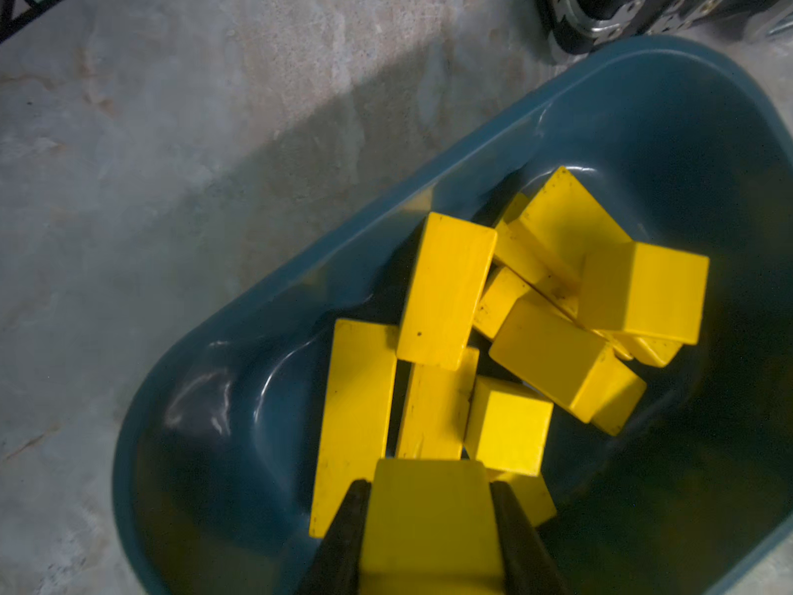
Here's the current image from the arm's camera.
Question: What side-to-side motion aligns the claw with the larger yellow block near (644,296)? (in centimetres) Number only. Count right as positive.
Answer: 7.9

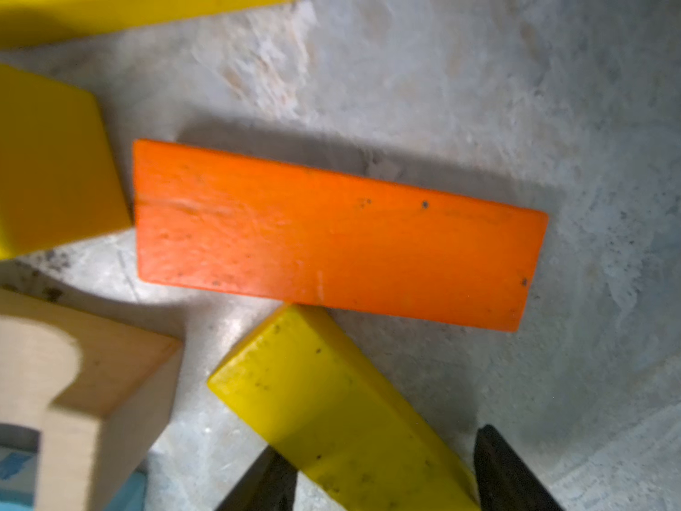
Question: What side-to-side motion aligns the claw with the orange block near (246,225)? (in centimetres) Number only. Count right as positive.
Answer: -2.8

